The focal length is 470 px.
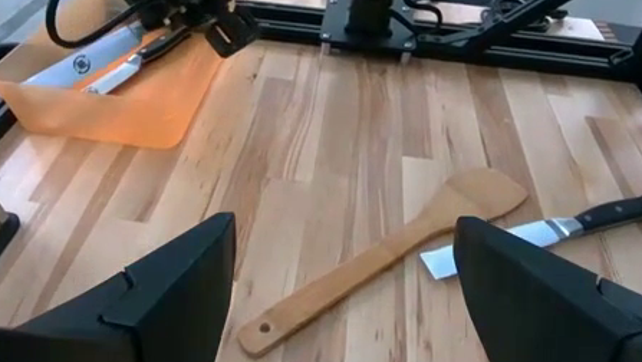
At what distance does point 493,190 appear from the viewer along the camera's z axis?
0.469 meters

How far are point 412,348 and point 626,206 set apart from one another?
0.262m

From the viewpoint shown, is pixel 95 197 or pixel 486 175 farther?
pixel 486 175

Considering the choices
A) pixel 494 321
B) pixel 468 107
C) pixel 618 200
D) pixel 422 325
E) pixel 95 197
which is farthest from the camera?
pixel 468 107

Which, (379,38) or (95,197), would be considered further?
(379,38)

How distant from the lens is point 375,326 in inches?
14.14

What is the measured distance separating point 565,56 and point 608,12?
9.037 ft

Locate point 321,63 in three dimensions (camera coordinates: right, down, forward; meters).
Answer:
(0.000, -0.157, 0.619)

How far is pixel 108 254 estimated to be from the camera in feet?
1.265

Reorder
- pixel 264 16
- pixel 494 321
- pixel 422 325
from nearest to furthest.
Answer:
1. pixel 494 321
2. pixel 422 325
3. pixel 264 16

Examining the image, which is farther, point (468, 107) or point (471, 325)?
point (468, 107)

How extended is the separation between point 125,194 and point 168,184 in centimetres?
4.0

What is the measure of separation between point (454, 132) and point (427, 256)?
0.624 ft

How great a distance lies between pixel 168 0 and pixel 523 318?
1.342ft

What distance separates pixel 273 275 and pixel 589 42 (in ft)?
1.935

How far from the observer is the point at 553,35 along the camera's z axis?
2.253 ft

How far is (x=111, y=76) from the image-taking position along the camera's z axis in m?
0.534

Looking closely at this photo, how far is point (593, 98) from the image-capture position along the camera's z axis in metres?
0.610

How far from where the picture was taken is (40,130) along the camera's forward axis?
47.7cm

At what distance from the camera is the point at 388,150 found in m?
0.506

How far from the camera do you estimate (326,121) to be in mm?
533

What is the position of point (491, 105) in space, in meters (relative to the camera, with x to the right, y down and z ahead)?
(0.212, -0.094, 0.582)

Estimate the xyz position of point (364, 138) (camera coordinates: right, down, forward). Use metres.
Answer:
(0.047, -0.047, 0.517)
